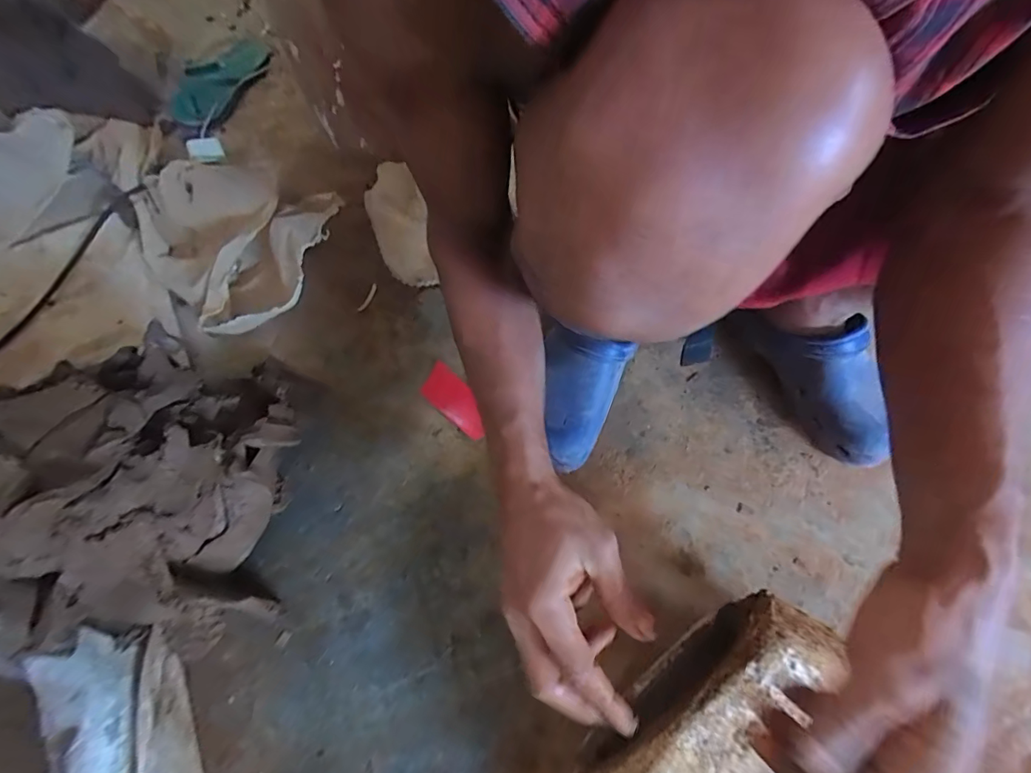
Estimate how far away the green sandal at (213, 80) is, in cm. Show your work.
Endpoints: (250, 38), (178, 125)
Physical size ≈ 21.2 cm
Size in pixels = sqrt((250 - 178)^2 + (125 - 38)^2) = 113 px
Focal length ≈ 460 px
Depth = focal length * physical size / size in pixels = 460 * 21.2 / 113 = 86.3 cm
